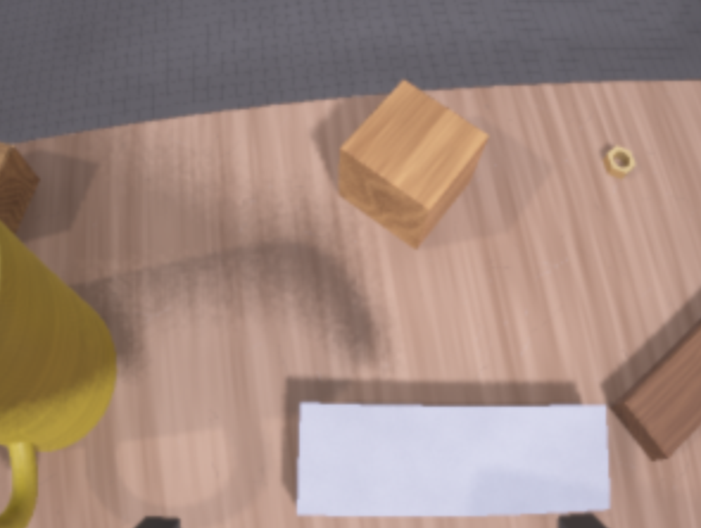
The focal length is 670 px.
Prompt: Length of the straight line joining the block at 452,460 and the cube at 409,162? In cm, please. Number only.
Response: 10.9

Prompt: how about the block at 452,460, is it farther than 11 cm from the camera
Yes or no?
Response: Yes

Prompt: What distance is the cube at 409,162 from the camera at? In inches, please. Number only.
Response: 9.7

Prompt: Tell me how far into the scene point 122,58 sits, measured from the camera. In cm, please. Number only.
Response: 131.2

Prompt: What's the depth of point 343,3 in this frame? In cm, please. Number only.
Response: 137.6

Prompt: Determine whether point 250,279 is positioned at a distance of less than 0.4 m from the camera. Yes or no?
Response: Yes

